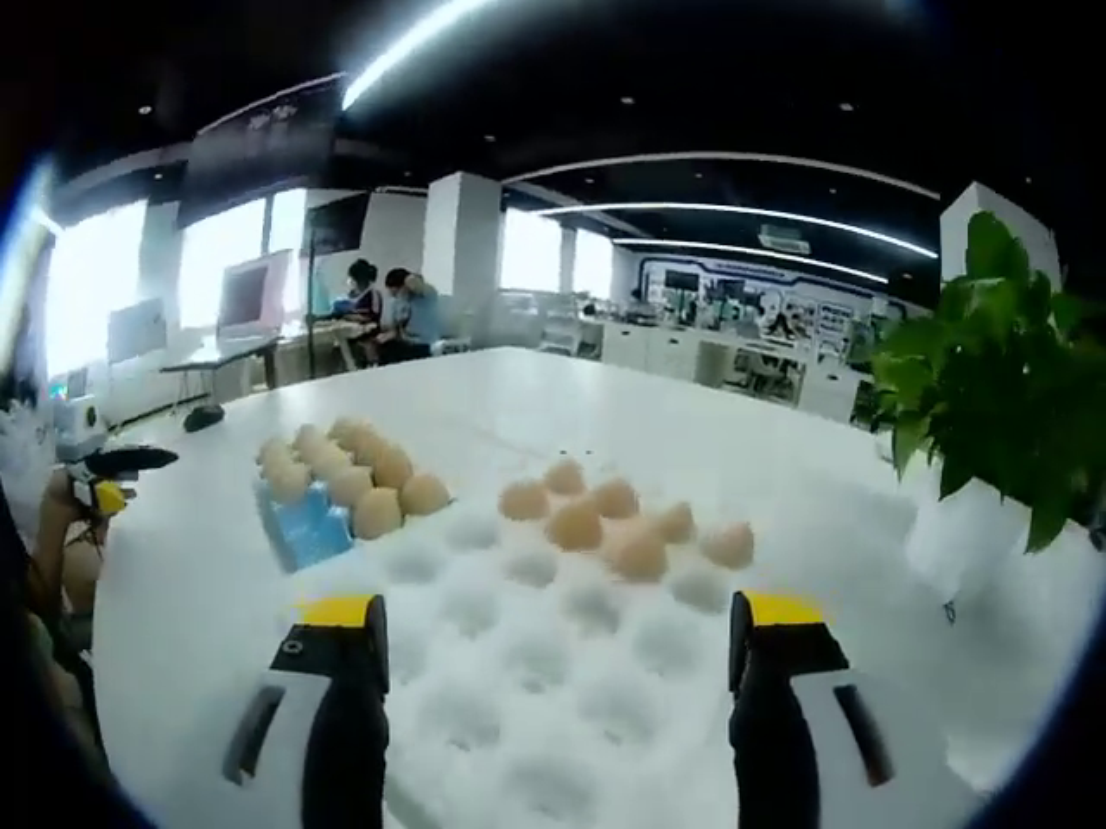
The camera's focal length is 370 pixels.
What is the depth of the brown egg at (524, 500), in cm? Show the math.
True size ≈ 3.7 cm
Endpoints: (500, 500), (548, 500)
Apparent size = 548 - 500 = 48 px
Distance = focal length × true size / apparent size = 370 × 3.7 / 48 = 28.5 cm
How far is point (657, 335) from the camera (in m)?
2.588
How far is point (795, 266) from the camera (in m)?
5.056
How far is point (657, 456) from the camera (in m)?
0.479
